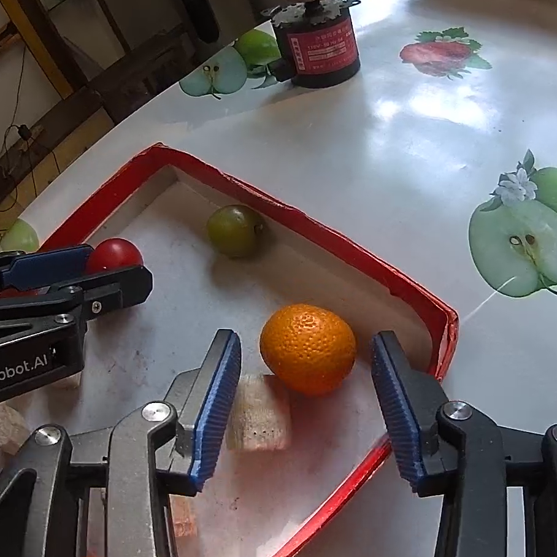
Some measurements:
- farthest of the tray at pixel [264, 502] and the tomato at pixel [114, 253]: tomato
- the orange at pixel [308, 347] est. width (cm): 3
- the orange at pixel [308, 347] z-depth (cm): 12
